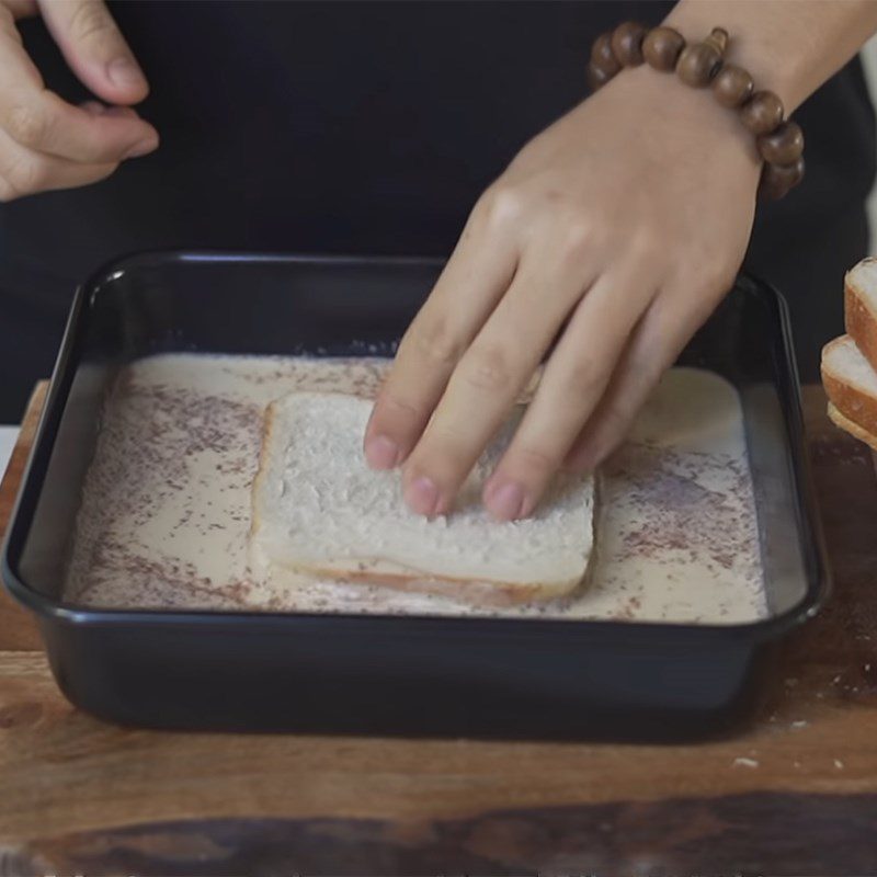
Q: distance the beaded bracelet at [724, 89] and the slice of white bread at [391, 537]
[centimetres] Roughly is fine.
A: About 18 centimetres
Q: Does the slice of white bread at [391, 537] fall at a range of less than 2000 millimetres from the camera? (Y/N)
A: Y
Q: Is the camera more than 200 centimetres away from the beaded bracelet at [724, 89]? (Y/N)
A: N
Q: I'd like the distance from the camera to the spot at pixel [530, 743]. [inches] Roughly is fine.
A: About 29 inches
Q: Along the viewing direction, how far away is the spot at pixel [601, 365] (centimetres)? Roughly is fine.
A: About 76 centimetres
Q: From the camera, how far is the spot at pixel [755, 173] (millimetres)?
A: About 780 millimetres
